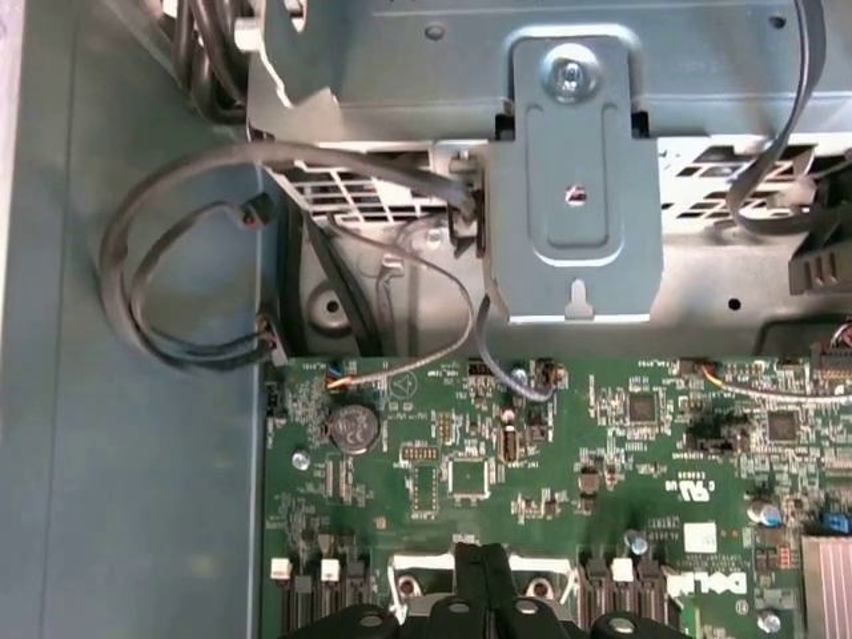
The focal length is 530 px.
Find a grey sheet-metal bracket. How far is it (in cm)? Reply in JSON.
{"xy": [573, 189], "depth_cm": 14.9}
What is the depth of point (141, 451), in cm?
14.4
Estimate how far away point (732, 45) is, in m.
0.151
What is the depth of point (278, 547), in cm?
22.6
